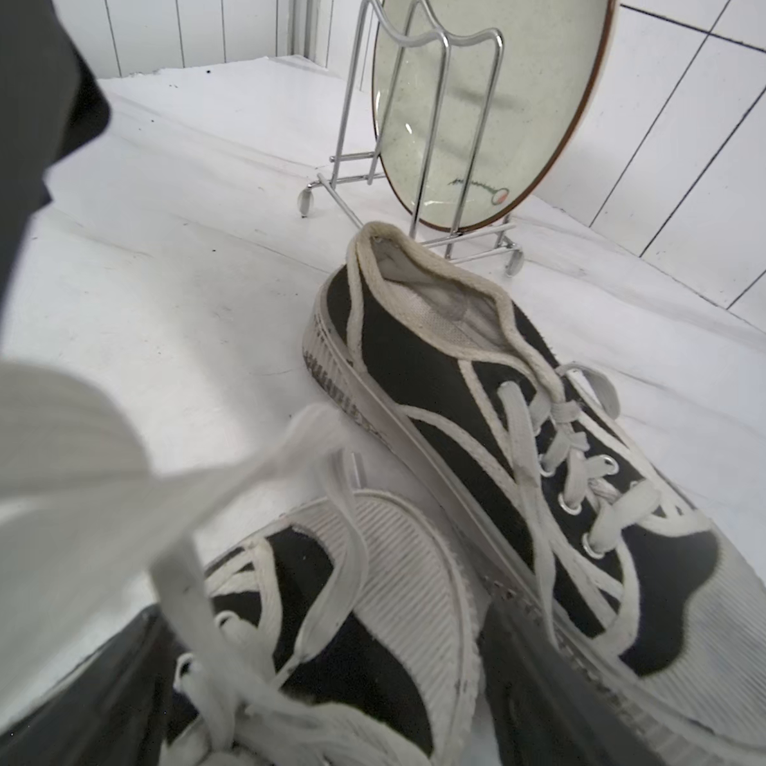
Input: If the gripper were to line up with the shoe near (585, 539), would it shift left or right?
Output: I'd say right.
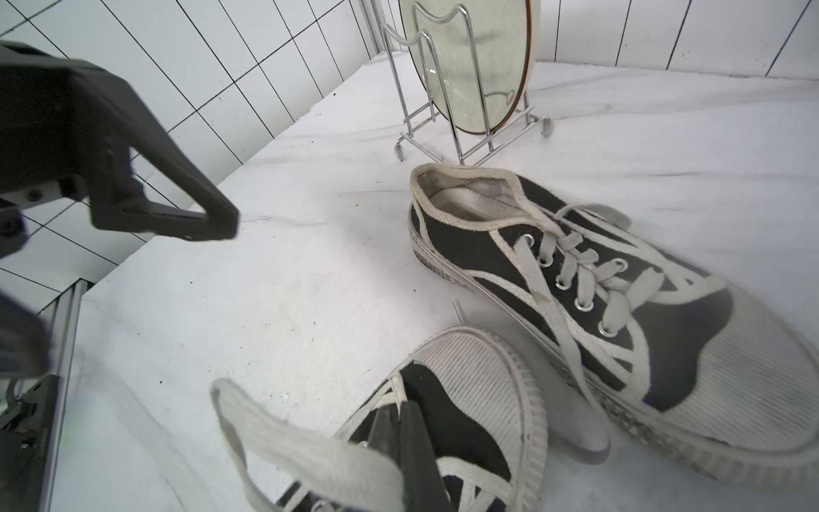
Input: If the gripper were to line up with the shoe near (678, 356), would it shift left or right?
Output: I'd say right.
